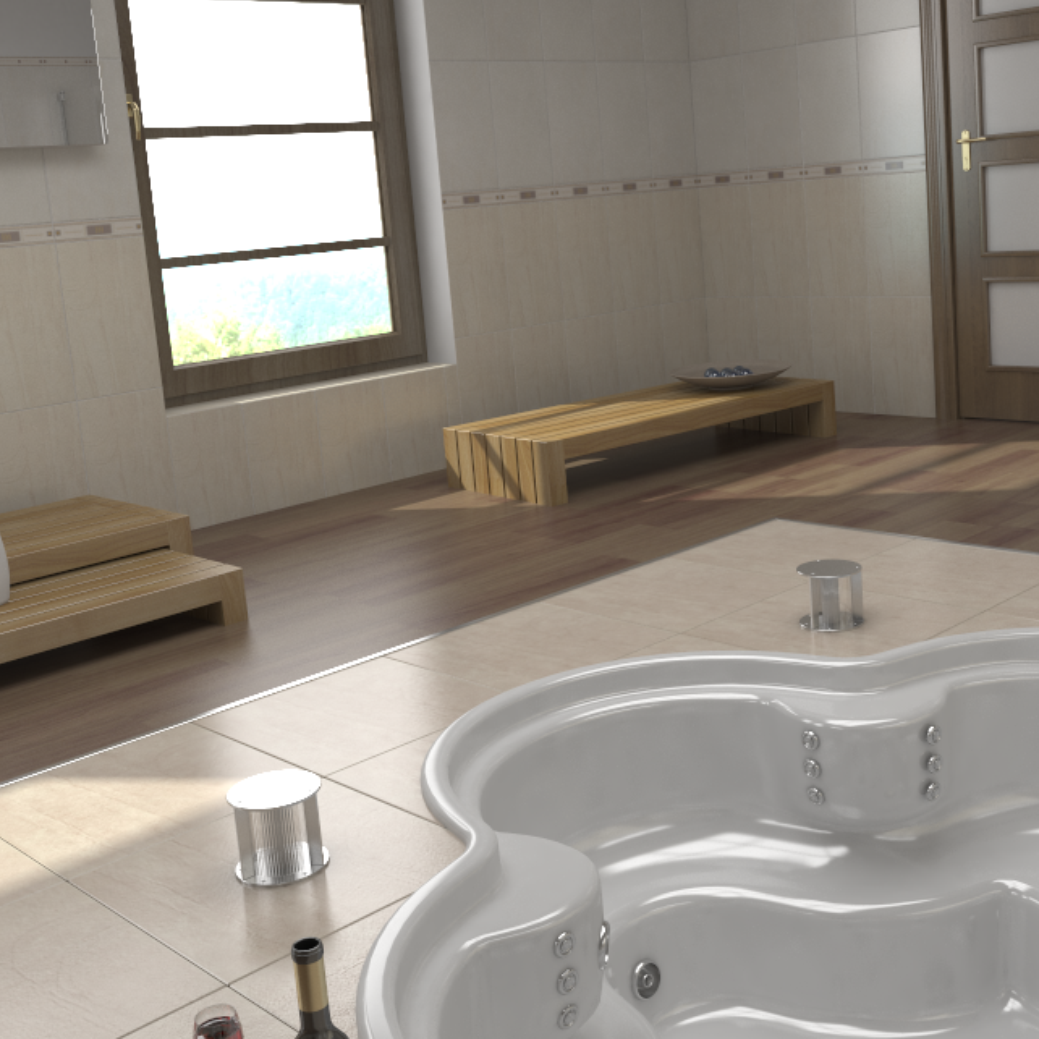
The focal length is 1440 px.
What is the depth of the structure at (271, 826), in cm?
231.3
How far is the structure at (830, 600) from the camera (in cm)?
333.5
